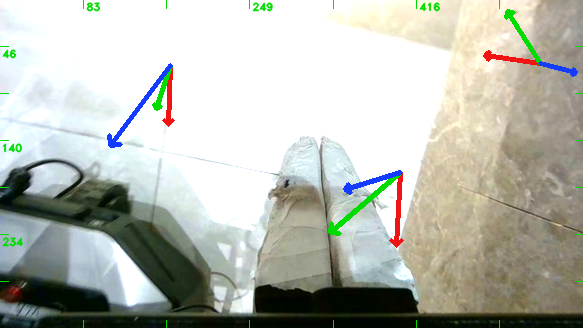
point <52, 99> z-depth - 59.8 centimeters
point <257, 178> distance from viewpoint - 64.4 centimeters
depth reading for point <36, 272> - 40.8 centimeters
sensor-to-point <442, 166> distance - 57.9 centimeters
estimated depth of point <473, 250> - 46.0 centimeters
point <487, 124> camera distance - 47.9 centimeters
